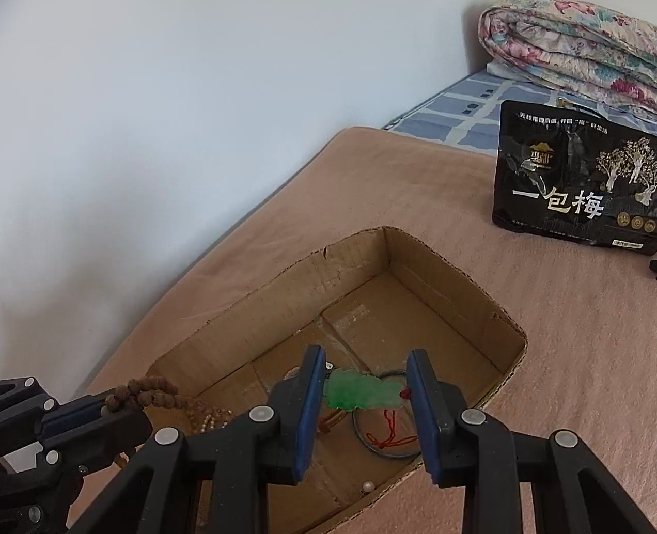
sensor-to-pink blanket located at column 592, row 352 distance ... 203 mm.
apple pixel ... Apple not visible.
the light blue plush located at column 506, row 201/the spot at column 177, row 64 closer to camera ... No light blue plush visible.
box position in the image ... column 463, row 285
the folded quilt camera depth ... 511 mm.
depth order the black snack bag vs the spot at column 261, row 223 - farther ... The spot at column 261, row 223.
